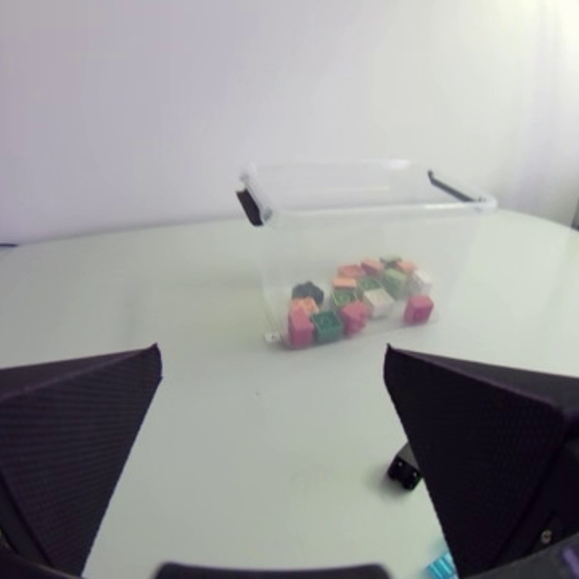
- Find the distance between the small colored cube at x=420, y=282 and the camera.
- 410 millimetres
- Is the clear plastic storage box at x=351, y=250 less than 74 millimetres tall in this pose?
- no
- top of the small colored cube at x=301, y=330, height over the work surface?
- 55 millimetres
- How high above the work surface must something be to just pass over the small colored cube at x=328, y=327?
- 43 millimetres
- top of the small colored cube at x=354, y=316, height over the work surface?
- 52 millimetres
